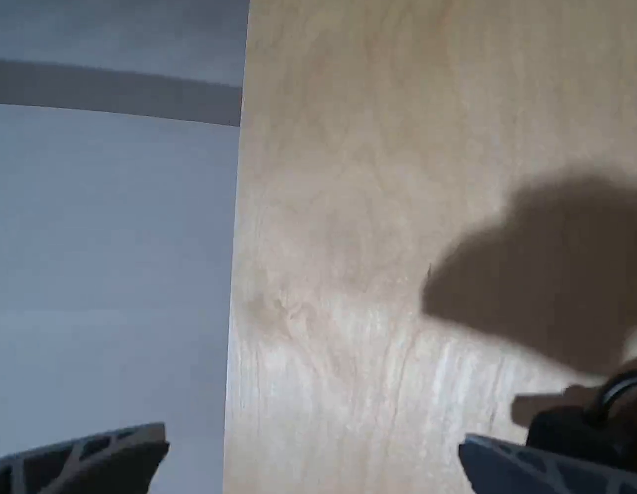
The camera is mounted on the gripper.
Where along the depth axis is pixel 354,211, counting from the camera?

20.3 cm

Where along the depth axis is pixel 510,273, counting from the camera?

12.9 cm

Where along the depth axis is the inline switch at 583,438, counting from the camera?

9.4 cm

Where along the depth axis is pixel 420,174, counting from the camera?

16.6 cm

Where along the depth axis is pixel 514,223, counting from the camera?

12.9 cm

